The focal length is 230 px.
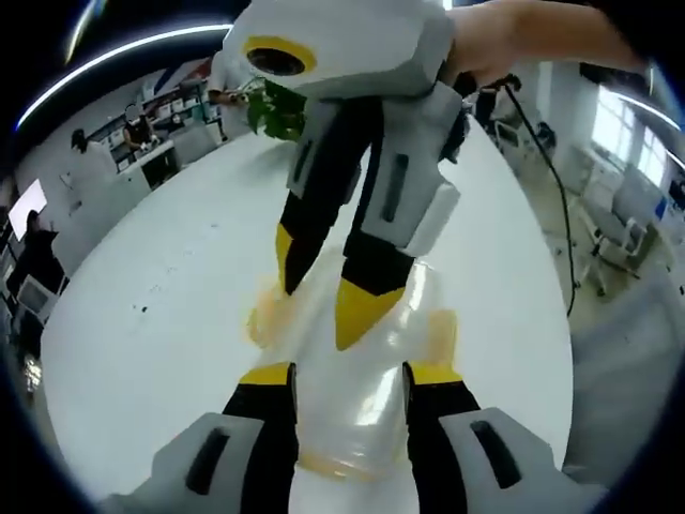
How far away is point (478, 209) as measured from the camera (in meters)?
0.368

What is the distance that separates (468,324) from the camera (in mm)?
215

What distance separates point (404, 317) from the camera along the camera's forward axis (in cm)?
23.1

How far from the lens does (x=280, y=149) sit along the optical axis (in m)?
0.680

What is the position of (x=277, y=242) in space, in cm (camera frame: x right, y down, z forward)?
(-5.0, -1.0, 15.1)

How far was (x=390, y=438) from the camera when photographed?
0.144m

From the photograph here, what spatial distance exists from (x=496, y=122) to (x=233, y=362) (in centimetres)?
323.6

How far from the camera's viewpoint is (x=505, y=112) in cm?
182.9

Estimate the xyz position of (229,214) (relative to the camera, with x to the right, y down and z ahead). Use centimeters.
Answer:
(-23.8, -8.5, 40.1)

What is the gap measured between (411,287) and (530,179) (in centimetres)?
336.5

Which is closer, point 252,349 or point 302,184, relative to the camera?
point 302,184

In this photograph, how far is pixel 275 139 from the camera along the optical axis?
796 millimetres

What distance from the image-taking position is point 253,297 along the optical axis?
25.8 cm

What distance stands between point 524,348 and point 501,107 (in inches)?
118.87

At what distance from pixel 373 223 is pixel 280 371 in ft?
0.254

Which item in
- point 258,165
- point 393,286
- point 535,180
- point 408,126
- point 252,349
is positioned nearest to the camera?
point 408,126

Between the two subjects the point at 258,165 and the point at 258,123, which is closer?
the point at 258,123

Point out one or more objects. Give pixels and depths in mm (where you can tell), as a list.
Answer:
- clear plastic container [359, 412]
- cable [558, 180]
- green plant [276, 107]: 445 mm
- white table [161, 300]: 254 mm
